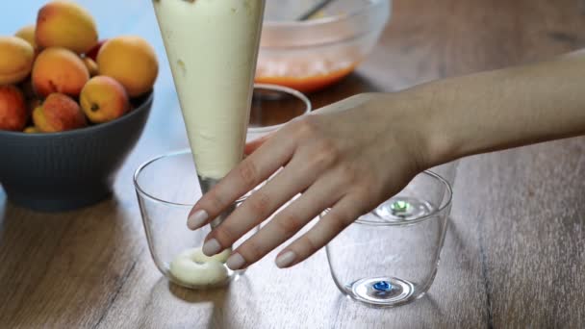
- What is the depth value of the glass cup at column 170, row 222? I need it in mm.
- 790 millimetres
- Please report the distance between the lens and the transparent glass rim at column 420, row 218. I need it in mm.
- 756 millimetres
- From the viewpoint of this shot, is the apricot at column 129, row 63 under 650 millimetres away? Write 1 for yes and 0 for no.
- 0
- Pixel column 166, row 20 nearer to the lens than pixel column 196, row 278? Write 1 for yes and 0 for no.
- 1
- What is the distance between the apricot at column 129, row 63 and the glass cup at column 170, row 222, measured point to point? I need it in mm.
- 158 millimetres
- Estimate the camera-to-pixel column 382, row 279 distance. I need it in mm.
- 793 millimetres
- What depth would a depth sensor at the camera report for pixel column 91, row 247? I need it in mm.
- 860 millimetres
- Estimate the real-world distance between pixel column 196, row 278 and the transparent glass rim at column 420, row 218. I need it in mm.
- 157 millimetres
